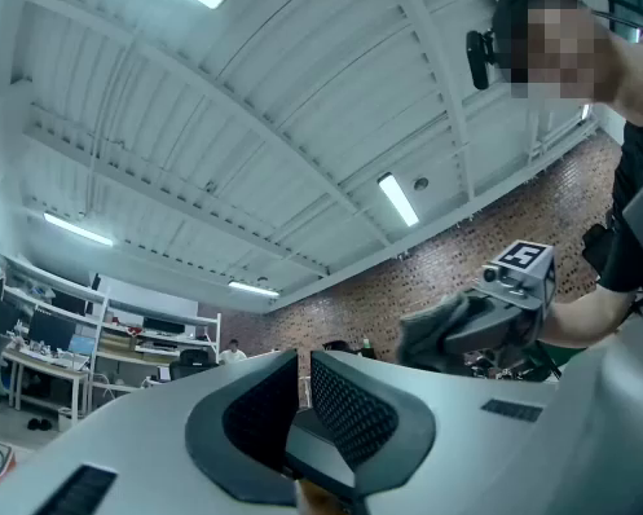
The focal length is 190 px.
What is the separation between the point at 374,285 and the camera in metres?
3.840

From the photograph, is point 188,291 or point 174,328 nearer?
point 174,328

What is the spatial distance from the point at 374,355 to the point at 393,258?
189.2cm

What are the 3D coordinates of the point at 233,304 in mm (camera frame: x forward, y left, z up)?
(4533, 2187, -1192)

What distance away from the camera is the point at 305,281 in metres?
4.909

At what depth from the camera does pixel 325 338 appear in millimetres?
4015

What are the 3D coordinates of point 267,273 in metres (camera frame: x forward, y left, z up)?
(4.322, 1.234, -0.372)

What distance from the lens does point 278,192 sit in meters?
2.536

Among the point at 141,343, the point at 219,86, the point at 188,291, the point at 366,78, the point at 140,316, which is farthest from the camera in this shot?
the point at 188,291

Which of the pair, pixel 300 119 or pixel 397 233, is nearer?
pixel 300 119

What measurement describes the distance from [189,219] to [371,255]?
3.412 meters

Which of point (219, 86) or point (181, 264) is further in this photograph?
point (181, 264)

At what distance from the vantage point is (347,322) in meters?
3.880

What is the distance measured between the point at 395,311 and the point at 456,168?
2597 millimetres

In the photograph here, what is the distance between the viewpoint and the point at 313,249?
12.602ft

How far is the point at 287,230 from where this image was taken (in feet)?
10.659

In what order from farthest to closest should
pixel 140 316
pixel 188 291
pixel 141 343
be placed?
pixel 188 291 → pixel 140 316 → pixel 141 343

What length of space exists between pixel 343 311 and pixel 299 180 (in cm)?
277.2

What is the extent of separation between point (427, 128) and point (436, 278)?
2.368 m

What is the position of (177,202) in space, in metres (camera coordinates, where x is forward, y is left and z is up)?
(2.205, 1.934, 0.747)

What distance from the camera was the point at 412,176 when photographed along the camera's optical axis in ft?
8.635

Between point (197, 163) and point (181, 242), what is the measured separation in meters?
1.676

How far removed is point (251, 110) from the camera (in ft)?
5.099
